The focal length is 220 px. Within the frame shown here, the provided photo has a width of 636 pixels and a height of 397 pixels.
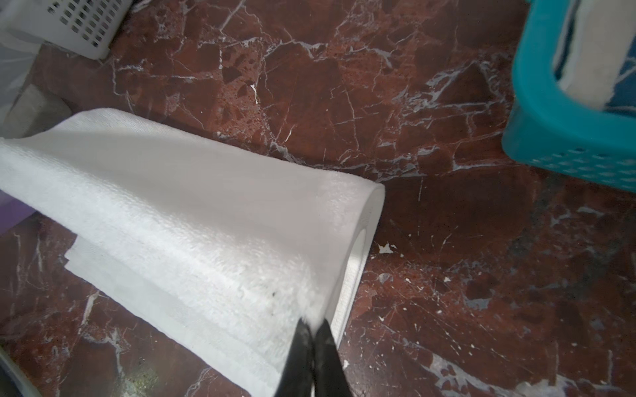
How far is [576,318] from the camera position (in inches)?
6.24

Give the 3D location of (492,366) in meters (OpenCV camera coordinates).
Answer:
(0.136, 0.116, 0.166)

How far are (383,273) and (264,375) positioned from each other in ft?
0.46

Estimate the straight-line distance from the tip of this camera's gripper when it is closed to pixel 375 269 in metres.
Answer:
0.12

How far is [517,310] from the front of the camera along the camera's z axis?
0.551 ft

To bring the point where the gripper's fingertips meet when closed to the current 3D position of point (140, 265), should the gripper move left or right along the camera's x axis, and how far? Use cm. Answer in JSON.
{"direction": "left", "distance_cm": 9.5}

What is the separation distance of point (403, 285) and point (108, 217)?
0.723 feet

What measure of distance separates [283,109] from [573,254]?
0.28 meters

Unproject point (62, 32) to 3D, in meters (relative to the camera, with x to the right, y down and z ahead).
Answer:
(-0.339, -0.215, 0.306)

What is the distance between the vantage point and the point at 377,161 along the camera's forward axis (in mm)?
216

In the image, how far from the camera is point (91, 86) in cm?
36.3

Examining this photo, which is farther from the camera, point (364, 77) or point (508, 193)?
point (364, 77)

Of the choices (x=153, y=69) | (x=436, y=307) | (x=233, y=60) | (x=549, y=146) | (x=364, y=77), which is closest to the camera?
(x=549, y=146)

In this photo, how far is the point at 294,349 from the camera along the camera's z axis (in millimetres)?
75

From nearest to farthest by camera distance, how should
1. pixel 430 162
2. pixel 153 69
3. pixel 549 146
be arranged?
pixel 549 146, pixel 430 162, pixel 153 69

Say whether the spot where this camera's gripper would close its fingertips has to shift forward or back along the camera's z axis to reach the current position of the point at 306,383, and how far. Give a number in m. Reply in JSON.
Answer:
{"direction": "back", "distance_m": 0.031}

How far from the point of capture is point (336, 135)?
23.2 cm

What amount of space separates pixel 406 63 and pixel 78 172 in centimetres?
29.7

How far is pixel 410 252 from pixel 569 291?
10.8cm

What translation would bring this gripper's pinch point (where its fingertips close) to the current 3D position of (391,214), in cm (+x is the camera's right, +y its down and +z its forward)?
(7.5, -3.8, 11.0)

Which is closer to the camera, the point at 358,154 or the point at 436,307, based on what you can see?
the point at 436,307

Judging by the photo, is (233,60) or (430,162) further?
(233,60)

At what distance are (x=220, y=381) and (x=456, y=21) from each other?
40.4cm

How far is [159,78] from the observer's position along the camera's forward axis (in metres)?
0.32

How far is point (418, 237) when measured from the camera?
19.5cm

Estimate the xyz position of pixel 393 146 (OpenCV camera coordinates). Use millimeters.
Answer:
(79, -47, 214)

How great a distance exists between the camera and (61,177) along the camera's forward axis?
166 millimetres
